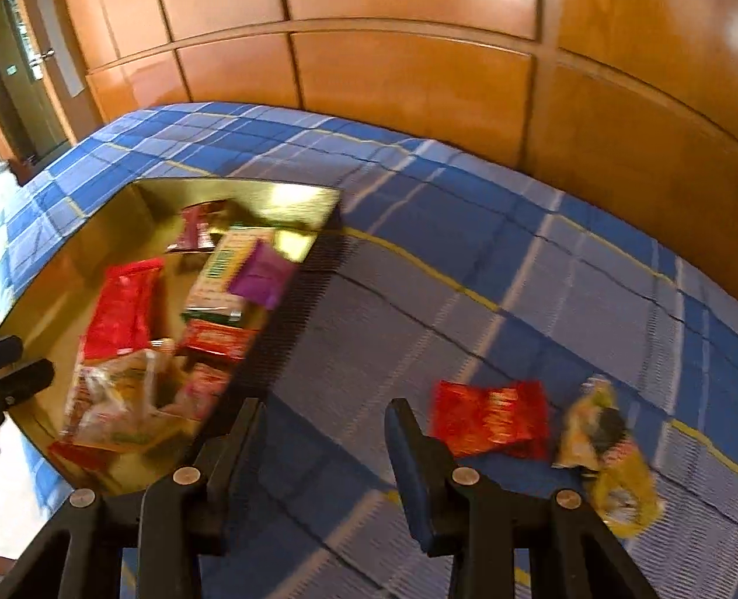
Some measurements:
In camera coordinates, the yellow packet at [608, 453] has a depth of 0.165 metres.
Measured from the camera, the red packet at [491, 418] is 0.193 metres away.
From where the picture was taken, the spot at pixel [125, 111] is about 0.909 metres away.
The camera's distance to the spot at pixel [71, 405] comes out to 0.179 metres.
